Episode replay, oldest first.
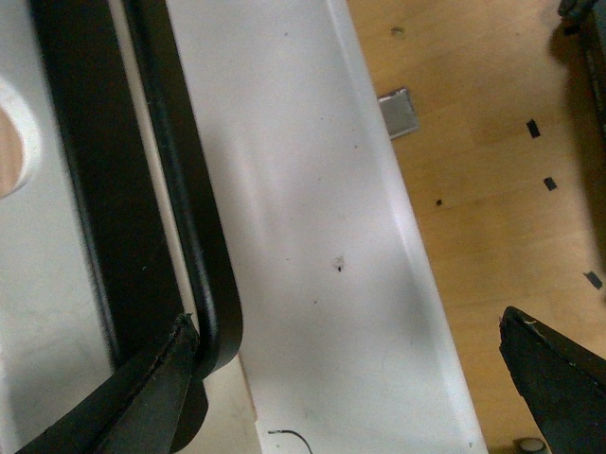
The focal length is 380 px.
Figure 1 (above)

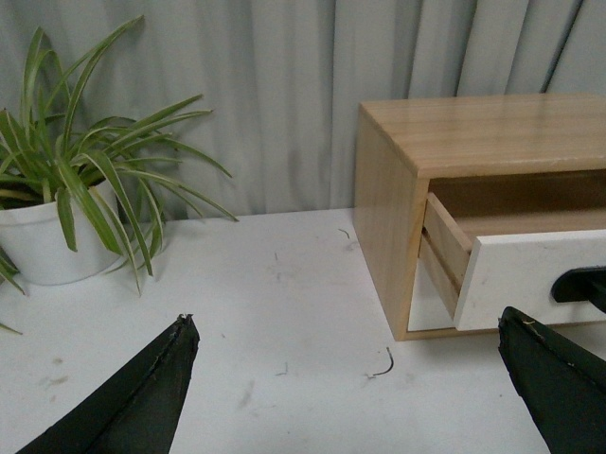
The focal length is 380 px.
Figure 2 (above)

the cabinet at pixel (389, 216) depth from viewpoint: 41.5 cm
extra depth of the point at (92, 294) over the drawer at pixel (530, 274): 26.0 cm
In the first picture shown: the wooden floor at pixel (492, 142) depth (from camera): 84.6 cm
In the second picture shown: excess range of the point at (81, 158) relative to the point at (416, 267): 9.6 cm
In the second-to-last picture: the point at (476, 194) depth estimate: 86.2 cm
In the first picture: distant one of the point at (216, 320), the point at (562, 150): The point at (562, 150)
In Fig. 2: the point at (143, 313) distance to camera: 47.8 cm
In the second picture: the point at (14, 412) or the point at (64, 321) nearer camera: The point at (14, 412)
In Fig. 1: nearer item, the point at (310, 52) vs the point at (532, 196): The point at (310, 52)
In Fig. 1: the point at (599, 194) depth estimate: 78.3 cm
